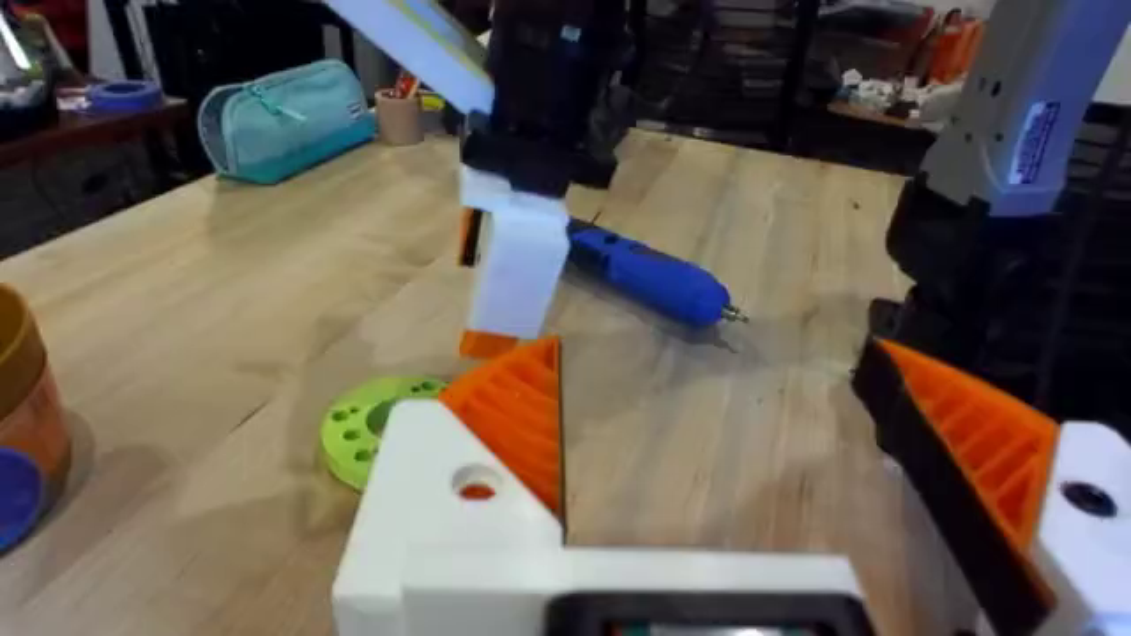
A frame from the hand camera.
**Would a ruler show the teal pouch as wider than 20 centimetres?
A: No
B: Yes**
A

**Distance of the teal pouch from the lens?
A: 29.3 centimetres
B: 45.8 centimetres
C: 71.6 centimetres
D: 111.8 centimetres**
C

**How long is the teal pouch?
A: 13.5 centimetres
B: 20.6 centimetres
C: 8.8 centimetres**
B

